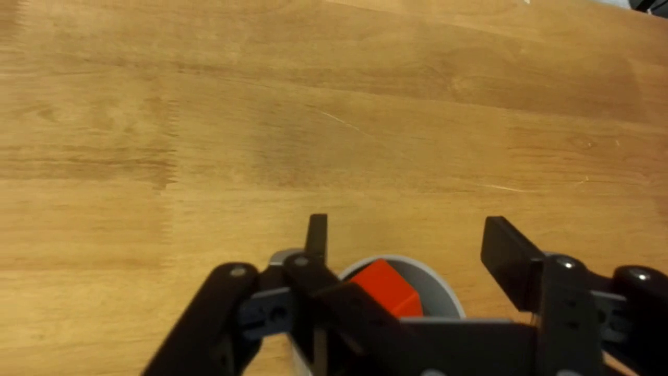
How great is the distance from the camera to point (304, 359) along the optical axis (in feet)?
0.371

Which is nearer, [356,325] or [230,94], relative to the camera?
[356,325]

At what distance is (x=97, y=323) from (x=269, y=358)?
0.089m

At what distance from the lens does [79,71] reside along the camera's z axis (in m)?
0.221

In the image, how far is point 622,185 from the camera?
0.357 meters

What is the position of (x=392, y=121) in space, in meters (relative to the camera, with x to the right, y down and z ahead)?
(0.042, -0.051, 0.286)

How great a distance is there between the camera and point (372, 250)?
25.3cm

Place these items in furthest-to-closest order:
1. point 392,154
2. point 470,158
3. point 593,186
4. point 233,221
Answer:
point 593,186
point 470,158
point 392,154
point 233,221

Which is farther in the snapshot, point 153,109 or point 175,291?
point 153,109

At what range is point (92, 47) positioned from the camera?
227mm

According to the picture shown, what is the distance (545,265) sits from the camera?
0.389 feet

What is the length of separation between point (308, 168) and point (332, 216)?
0.118 feet

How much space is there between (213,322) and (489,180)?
26.3 centimetres

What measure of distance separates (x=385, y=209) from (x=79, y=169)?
185 millimetres

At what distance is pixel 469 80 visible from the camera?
1.068ft

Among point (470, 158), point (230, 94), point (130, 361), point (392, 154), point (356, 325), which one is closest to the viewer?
point (356, 325)

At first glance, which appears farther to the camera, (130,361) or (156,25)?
(156,25)

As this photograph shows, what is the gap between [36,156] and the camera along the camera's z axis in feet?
0.664

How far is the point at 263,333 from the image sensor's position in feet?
0.382

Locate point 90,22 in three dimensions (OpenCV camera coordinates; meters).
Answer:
(-0.148, -0.101, 0.231)

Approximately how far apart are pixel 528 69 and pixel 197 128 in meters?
0.299

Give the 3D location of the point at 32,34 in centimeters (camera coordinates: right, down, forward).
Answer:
(-17.2, -8.8, 21.8)

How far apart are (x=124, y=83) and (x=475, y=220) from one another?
0.253 m
